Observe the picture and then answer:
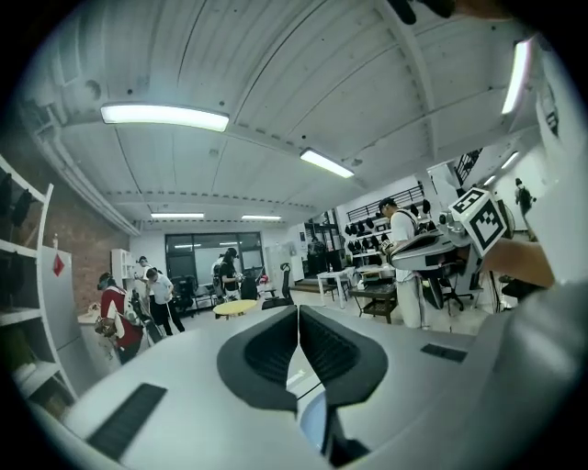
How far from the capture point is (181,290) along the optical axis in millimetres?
3328

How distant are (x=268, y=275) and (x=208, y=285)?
90.42 inches

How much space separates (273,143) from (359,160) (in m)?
1.381

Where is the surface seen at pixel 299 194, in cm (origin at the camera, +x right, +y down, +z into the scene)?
(8.7, -118.0, 374.5)

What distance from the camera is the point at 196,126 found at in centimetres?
91.4

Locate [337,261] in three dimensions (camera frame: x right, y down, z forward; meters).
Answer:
(0.910, 0.546, 3.013)

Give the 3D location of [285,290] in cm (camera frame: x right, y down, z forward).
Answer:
(-21.7, 101.6, 252.0)

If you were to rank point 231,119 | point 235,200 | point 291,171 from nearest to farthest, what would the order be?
1. point 231,119
2. point 291,171
3. point 235,200

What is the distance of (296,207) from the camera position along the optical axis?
456.8cm

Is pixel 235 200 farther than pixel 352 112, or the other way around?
pixel 235 200

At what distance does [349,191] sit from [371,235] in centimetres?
165.4

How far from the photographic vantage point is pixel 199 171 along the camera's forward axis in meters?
2.021

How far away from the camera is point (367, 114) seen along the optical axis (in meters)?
1.418

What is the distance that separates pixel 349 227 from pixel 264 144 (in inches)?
107.91

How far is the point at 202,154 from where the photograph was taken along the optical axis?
1694mm

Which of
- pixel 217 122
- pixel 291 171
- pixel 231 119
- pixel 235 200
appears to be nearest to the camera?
pixel 217 122

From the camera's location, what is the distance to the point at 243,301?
1.911 m

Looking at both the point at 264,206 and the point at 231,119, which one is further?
the point at 264,206

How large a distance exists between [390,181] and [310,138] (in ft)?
8.571

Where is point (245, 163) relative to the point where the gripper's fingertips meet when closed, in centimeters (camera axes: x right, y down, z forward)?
(-89.4, -132.4, 206.9)

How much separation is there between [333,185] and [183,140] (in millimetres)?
3343

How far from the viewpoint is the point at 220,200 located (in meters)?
3.029

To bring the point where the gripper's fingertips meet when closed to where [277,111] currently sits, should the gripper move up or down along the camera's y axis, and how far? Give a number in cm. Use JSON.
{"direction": "up", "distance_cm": 155.8}

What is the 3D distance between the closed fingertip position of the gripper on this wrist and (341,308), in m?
3.125

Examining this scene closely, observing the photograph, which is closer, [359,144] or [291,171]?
[359,144]

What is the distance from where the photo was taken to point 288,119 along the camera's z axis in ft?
4.840

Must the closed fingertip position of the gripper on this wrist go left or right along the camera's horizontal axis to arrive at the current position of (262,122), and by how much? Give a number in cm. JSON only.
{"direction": "left", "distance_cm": 44.6}
